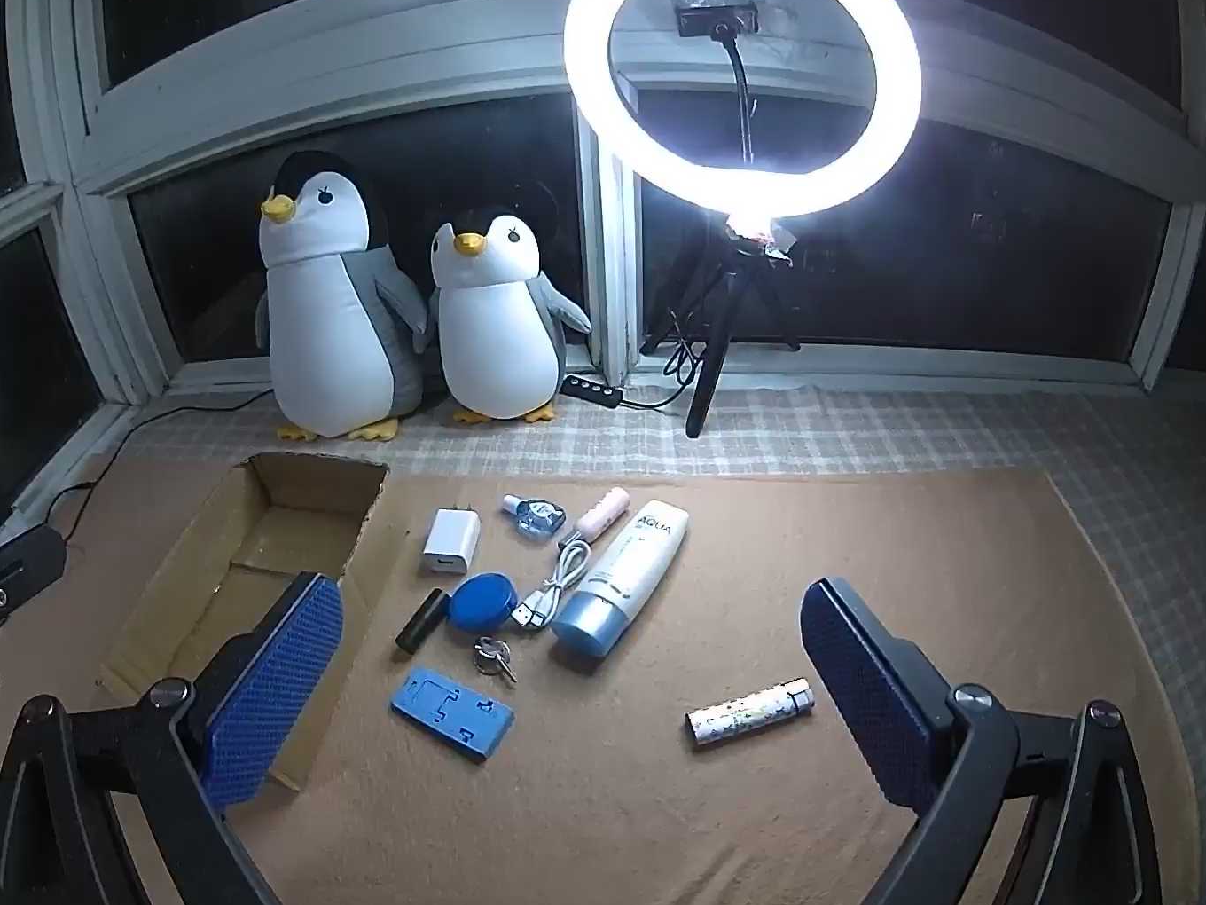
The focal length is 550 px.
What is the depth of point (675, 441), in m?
0.526
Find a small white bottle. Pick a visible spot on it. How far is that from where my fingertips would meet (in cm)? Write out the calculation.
Where the fingertips would meet: at (574, 570), depth ≈ 12.9 cm
Small white bottle: at (613, 594), depth ≈ 35.3 cm
Forward = object depth − fingertip depth = 35.3 − 12.9 = 22.4 cm
Right of the fingertips ≈ 2.8 cm
Down from the fingertips ≈ 8.0 cm
Distance = √(forward² + right² + down²) = √(22.4² + 2.8² + 8.0²) = 23.9 cm
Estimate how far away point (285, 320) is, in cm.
49.9
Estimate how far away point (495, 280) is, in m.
0.487
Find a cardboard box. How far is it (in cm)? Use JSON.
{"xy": [288, 514], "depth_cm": 46.0}
